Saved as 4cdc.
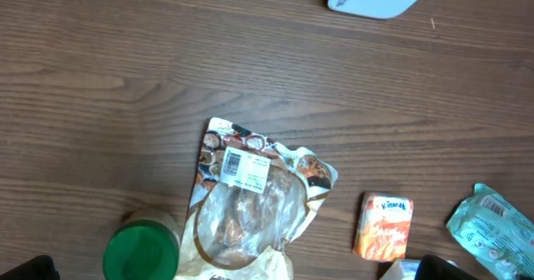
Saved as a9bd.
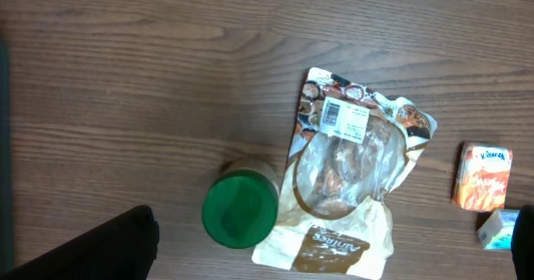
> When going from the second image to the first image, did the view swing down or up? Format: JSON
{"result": "up"}
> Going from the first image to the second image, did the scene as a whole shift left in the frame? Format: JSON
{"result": "no"}
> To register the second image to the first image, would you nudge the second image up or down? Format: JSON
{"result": "down"}
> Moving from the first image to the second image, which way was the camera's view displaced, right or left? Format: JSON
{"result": "left"}
